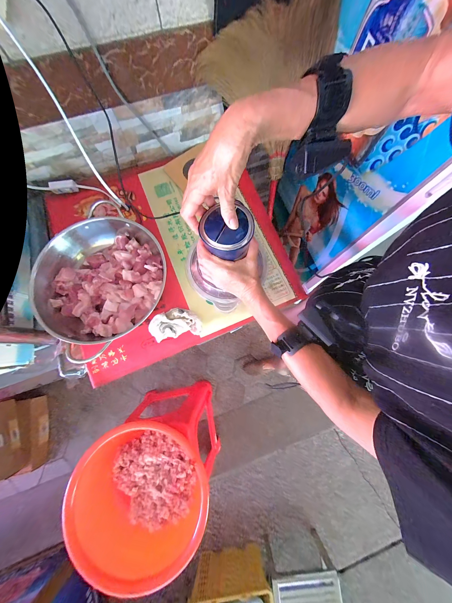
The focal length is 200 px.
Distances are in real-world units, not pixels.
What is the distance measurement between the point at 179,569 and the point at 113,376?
57.8 centimetres

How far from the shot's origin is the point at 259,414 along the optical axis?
3.664 feet

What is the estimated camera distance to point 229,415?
1098 millimetres

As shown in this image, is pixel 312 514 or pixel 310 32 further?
pixel 312 514

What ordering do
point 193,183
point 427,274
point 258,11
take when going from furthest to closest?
point 258,11 → point 193,183 → point 427,274

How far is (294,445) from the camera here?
1.07 metres

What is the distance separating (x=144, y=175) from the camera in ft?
1.93

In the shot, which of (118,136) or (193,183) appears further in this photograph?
(118,136)

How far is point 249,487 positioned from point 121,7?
166.7 centimetres

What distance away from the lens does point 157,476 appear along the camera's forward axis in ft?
2.03

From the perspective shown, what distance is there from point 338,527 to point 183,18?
1901 millimetres

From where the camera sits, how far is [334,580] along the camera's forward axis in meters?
0.78

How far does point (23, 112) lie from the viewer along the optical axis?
16.77 inches

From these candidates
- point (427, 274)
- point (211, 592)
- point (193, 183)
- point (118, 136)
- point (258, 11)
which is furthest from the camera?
point (211, 592)

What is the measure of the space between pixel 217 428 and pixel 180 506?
1.486ft

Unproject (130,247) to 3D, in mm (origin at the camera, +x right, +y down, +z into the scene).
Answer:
(-249, -141, 511)

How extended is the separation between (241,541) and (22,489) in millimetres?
1092

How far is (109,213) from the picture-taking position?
0.57 meters

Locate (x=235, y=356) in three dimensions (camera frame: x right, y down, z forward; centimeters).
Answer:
(6.0, 33.1, 118.8)

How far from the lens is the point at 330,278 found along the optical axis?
1.330 feet

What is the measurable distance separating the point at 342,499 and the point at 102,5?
186.5cm

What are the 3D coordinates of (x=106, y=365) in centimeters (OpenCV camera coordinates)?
(-28.8, 15.4, 47.3)

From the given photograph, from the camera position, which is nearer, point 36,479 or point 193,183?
point 193,183
